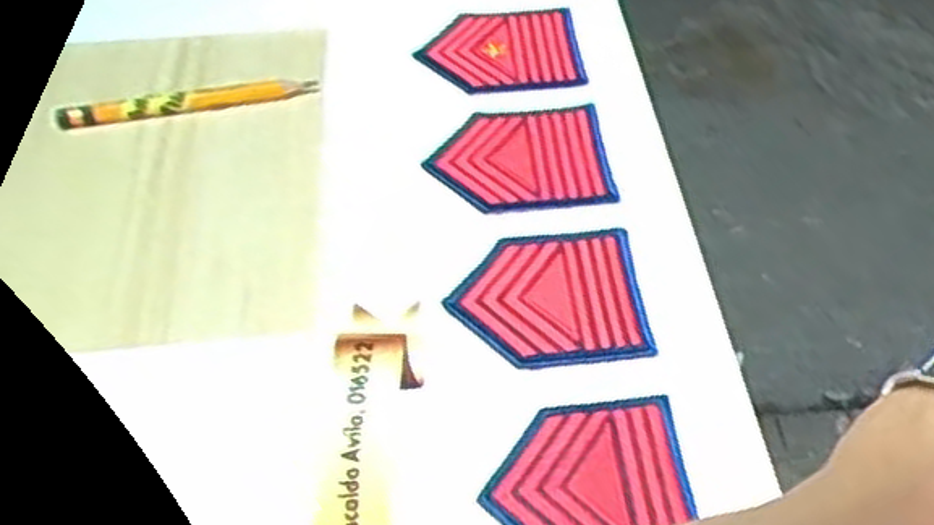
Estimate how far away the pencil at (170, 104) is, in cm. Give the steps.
Edge pixels: (54, 120), (318, 84)
Real size parallel to the image plane ≈ 11.2 cm
Size in the image = √((318 − 54)² + (120 − 84)²) = 266 px
Focal length ≈ 1110 px
Depth = focal length × real size ÷ size in the image = 1110 × 11.2 ÷ 266 = 46.7 cm
